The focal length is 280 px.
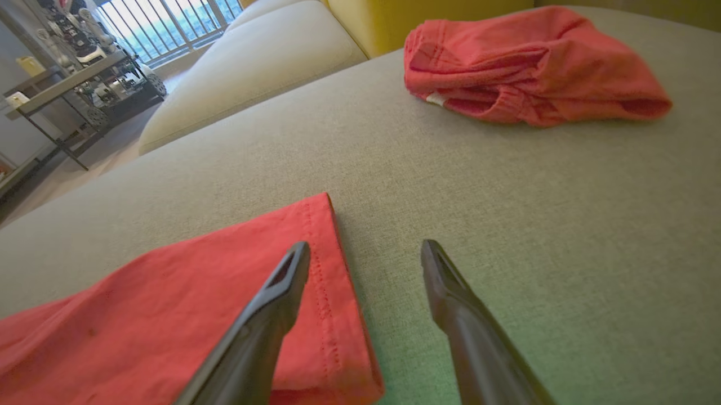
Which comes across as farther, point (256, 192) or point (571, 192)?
point (256, 192)

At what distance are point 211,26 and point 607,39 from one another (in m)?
4.184

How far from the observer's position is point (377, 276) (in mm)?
154

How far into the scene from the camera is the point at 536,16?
0.209m

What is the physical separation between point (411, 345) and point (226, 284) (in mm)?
102

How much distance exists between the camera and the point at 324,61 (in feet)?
1.915

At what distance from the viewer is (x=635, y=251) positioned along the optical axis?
4.80 inches

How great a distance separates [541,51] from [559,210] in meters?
0.094

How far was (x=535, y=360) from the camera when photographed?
0.112 meters

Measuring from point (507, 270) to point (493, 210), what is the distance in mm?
38

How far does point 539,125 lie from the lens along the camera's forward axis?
18.3 cm

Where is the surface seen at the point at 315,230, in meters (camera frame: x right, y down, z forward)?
(-0.026, 0.003, 0.155)

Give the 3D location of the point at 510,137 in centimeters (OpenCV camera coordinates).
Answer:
(10.2, -6.0, 18.9)

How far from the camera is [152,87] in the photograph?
2.424m

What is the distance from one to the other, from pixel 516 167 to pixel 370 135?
11.5 centimetres

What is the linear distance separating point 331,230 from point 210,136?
0.930 ft

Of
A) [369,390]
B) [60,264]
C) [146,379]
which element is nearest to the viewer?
[369,390]

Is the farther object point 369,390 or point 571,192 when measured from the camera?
point 571,192

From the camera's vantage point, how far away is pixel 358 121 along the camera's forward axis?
0.255 metres

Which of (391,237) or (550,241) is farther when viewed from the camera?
(391,237)

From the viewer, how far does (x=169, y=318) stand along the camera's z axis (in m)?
0.151

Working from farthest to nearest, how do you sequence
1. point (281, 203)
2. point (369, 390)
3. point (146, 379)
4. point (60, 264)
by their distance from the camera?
point (60, 264), point (281, 203), point (146, 379), point (369, 390)

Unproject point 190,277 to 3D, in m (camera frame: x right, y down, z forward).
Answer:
(-0.099, 0.030, 0.160)
